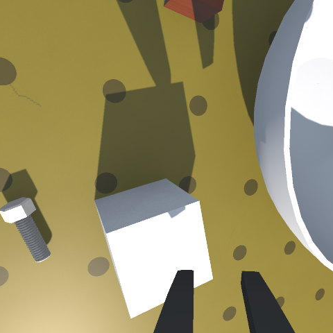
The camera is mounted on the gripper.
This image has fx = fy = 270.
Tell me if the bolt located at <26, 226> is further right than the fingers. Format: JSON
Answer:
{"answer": false}
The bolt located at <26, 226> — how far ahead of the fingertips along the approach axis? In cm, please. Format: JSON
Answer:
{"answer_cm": 2.5}
